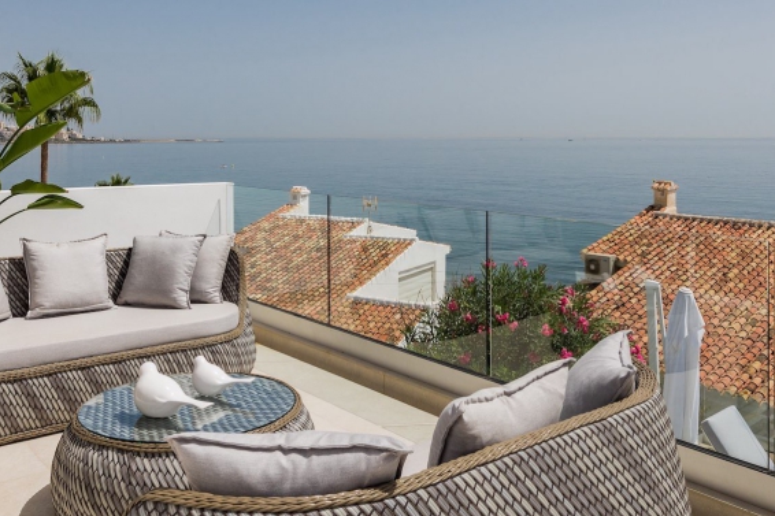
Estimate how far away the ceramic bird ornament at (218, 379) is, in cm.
294.1
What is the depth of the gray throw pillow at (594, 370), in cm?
185.3
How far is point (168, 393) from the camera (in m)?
2.73
